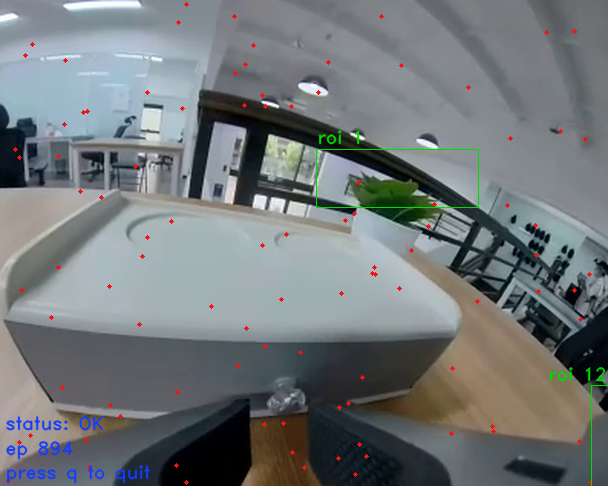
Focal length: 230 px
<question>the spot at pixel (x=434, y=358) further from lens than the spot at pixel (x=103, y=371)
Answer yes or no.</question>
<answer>yes</answer>
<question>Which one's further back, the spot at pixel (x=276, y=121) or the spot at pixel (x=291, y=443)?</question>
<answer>the spot at pixel (x=276, y=121)</answer>
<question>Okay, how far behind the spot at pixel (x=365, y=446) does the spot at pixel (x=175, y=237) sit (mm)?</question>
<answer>75 mm</answer>
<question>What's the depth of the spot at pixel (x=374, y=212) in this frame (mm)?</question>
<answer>350 mm</answer>
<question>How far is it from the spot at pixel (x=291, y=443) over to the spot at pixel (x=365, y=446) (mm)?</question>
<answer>66 mm</answer>
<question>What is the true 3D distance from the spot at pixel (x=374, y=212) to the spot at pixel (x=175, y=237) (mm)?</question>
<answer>290 mm</answer>
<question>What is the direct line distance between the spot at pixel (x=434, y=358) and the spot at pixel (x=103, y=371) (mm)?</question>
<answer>193 mm</answer>
